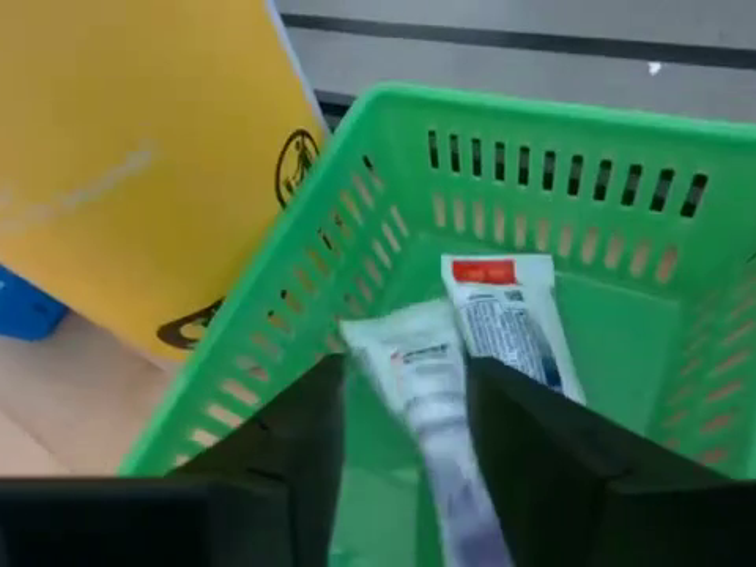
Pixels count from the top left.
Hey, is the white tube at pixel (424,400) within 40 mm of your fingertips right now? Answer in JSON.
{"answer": true}
